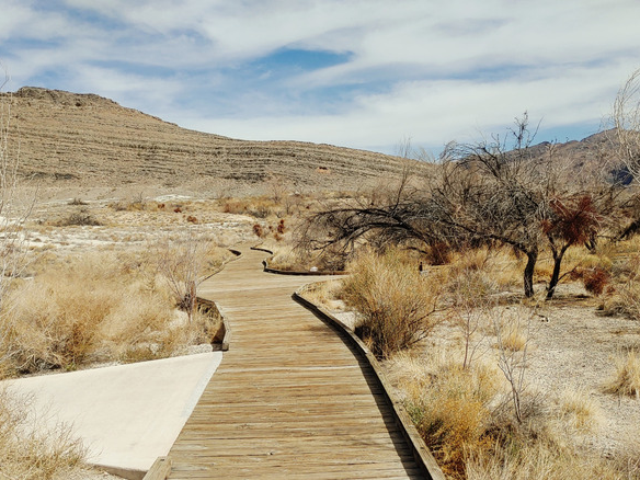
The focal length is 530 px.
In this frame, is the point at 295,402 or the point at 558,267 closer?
the point at 295,402

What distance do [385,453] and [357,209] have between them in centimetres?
1067

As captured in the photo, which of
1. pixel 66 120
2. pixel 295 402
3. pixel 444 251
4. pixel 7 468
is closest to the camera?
pixel 7 468

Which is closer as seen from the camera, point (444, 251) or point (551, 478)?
point (551, 478)

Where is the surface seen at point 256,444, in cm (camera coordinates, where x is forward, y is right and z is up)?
(440, -53, -171)

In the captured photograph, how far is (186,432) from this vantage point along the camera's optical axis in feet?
15.4

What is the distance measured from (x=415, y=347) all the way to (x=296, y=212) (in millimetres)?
29483

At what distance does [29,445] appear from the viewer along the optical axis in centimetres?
417

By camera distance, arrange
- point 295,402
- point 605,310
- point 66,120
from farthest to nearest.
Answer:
point 66,120
point 605,310
point 295,402

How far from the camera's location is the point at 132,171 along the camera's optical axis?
5869 centimetres

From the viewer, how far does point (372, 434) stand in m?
4.52

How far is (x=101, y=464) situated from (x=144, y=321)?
4.71 m

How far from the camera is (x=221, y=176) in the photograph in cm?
5696

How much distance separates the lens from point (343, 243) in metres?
15.8

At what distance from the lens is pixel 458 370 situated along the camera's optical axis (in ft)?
21.0

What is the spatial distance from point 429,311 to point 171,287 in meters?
5.38

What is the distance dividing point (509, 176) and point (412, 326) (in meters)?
5.47

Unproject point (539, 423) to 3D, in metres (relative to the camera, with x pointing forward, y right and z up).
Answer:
(5.16, 2.16, -1.81)

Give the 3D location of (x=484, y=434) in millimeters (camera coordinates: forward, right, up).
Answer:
(5097, 1603, -1889)

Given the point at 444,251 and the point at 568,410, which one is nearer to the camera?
the point at 568,410

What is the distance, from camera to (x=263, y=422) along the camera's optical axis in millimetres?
4830

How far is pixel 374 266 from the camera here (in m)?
9.31

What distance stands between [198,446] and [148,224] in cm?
2841
